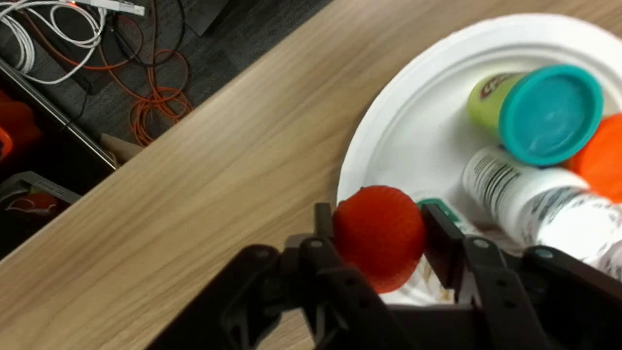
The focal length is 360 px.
point (184, 21) depth estimate = 1.23 m
point (77, 36) depth estimate = 1.24 m
point (47, 76) depth estimate = 1.28 m
point (80, 166) depth estimate = 1.27 m
